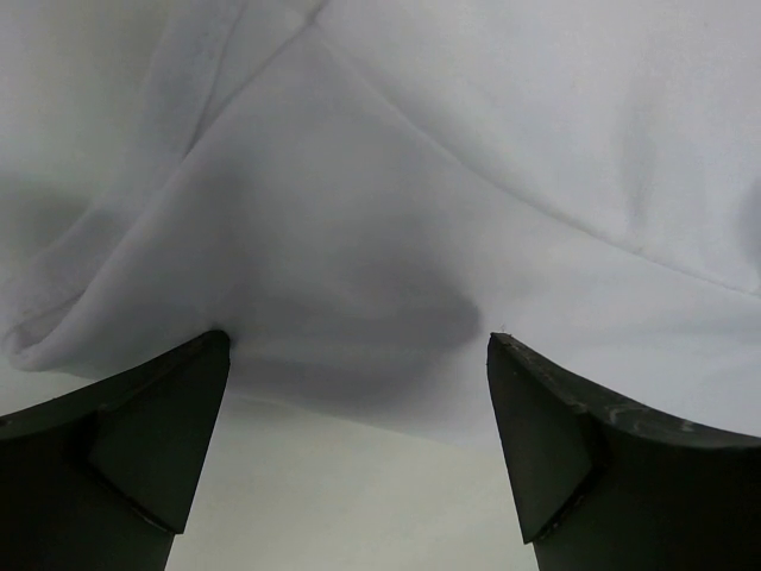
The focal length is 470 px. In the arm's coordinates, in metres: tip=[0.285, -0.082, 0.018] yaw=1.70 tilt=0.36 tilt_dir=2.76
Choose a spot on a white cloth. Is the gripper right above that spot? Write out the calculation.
White cloth: at (363, 184)
Spot straight below the gripper: (351, 329)
Gap right in the image: about 0.005 m
Gap up in the image: about 0.050 m
Image right, in the arm's axes = (cos(yaw), sin(yaw)) = (cos(1.70), sin(1.70)) = (-0.129, 0.992)
Image up, in the arm's axes = (-sin(yaw), cos(yaw)) = (-0.992, -0.129)
Move = gap right * image right + gap up * image up = 0.005 * (-0.129, 0.992) + 0.050 * (-0.992, -0.129) = (-0.050, -0.001) m
Target = tip + move = (0.285, -0.082) + (-0.050, -0.001) = (0.235, -0.083) m
Length of the move = sqrt((-0.050)^2 + (-0.001)^2) = 0.050 m
Lined up (within 0.02 m)? 0.050 >= 0.02, so no
